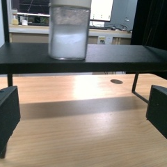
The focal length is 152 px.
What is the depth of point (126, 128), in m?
0.350
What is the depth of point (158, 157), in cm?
26.9
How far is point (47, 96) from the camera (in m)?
0.471
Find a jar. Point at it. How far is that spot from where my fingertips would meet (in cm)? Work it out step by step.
Where the fingertips would meet: at (79, 93), depth ≈ 11.4 cm
Jar: at (69, 29), depth ≈ 22.1 cm
Ahead = object depth - fingertip depth = 22.1 - 11.4 = 10.7 cm
Right of the fingertips ≈ -0.6 cm
Down from the fingertips ≈ -8.7 cm
Total distance = √(ahead² + right² + down²) = √(10.7² + (-0.6)² + (-8.7)²) = 13.8 cm
